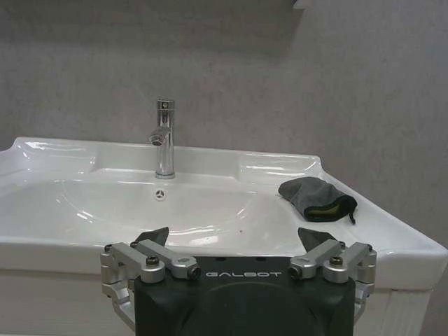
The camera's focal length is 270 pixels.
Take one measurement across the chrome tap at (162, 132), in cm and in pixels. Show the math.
Real size ≈ 19.2 cm
Opposite edges: (162, 99), (162, 178)
Size in pixels = 178 − 99 = 79 px
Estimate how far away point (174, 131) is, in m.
0.736
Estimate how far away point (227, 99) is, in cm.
71.8
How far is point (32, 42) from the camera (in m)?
0.678
